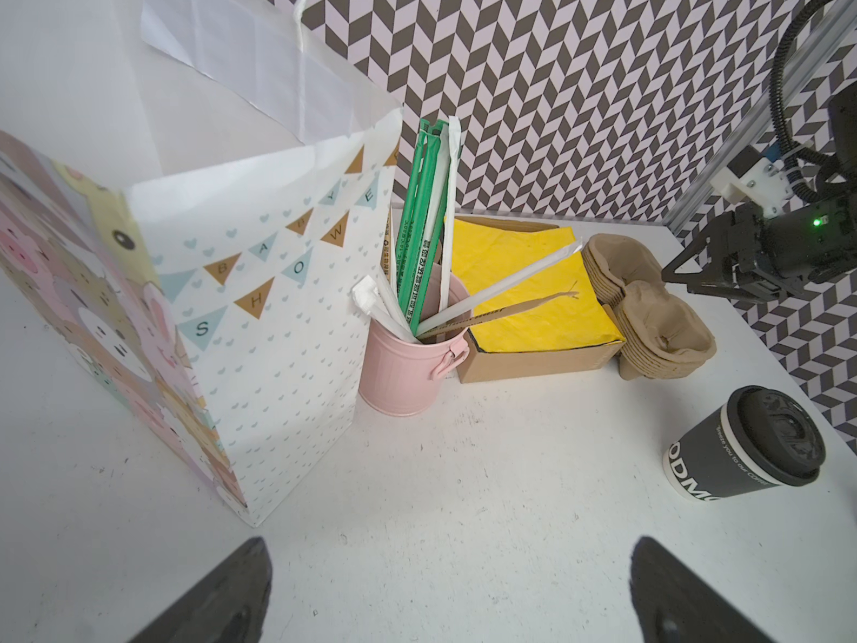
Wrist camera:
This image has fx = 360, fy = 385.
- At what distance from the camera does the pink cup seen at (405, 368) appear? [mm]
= 316
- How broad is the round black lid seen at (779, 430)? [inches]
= 2.5
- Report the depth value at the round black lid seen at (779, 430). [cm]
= 32.9
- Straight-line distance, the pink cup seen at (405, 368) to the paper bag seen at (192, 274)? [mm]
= 215
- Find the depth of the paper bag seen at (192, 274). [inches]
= 4.3
